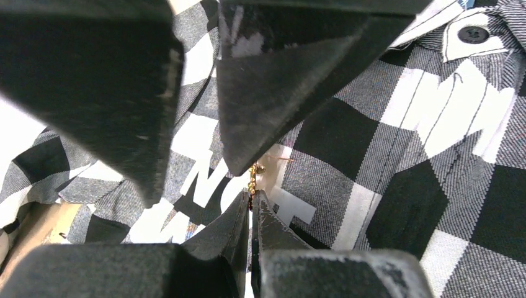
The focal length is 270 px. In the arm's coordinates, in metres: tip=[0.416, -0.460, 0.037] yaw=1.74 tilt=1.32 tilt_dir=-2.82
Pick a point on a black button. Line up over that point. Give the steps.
Black button: pixel (472, 34)
Spot straight below the gripper: (265, 202)
Gap right in the picture ~ 0.121 m
Gap up in the picture ~ 0.069 m
Picture right, in the arm's axes = (cos(yaw), sin(yaw)) = (cos(1.74), sin(1.74)) = (-0.168, 0.986)
Picture up, in the arm's axes = (-sin(yaw), cos(yaw)) = (-0.986, -0.168)
Move = gap right * picture right + gap up * picture up = 0.121 * (-0.168, 0.986) + 0.069 * (-0.986, -0.168) = (-0.088, 0.108) m
Target = tip + move = (0.416, -0.460) + (-0.088, 0.108) = (0.328, -0.352) m
Distance to move = sqrt((-0.088)**2 + 0.108**2) = 0.139 m
Lined up before the move (within 0.02 m)? 0.139 >= 0.02, so no
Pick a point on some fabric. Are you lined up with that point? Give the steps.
Fabric: pixel (402, 179)
Spot straight below the gripper: (265, 202)
Gap right in the picture ~ 0.076 m
Gap up in the picture ~ 0.001 m
Picture right, in the arm's axes = (cos(yaw), sin(yaw)) = (cos(1.74), sin(1.74)) = (-0.168, 0.986)
Picture up, in the arm's axes = (-sin(yaw), cos(yaw)) = (-0.986, -0.168)
Move = gap right * picture right + gap up * picture up = 0.076 * (-0.168, 0.986) + 0.001 * (-0.986, -0.168) = (-0.014, 0.075) m
Target = tip + move = (0.416, -0.460) + (-0.014, 0.075) = (0.402, -0.385) m
Distance to move = sqrt((-0.014)**2 + 0.075**2) = 0.076 m
Lined up (within 0.02 m)? 0.076 >= 0.02, so no
